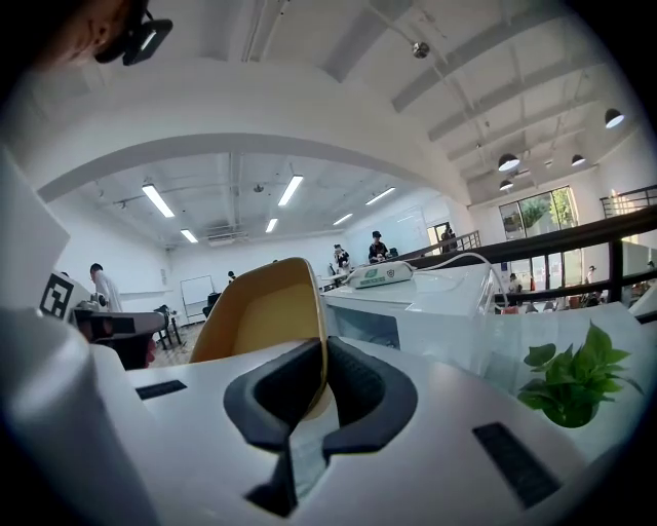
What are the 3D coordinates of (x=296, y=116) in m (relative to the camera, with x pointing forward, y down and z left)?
(1.108, -1.313, 0.285)

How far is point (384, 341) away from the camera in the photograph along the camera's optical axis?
49.4 centimetres

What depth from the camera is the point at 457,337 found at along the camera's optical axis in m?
0.151

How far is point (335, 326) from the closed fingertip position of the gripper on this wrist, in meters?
0.463

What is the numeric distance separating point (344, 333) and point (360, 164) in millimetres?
1853

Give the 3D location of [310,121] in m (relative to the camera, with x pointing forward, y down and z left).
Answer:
(1.181, -1.310, 0.159)

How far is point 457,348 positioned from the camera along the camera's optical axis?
0.151 metres

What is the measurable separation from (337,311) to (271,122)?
1467 mm

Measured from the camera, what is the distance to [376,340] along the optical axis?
51.8cm

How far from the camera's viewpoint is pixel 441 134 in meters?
2.689

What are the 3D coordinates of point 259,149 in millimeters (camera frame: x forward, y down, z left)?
(1081, -927, 571)

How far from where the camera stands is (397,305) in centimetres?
26.3

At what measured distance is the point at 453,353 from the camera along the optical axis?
0.155 metres

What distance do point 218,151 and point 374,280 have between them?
1442mm

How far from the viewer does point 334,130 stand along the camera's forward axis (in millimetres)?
1313

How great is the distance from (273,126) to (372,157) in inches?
44.30

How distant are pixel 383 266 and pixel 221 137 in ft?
4.428

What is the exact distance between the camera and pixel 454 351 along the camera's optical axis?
0.505ft

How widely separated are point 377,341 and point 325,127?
1780 millimetres
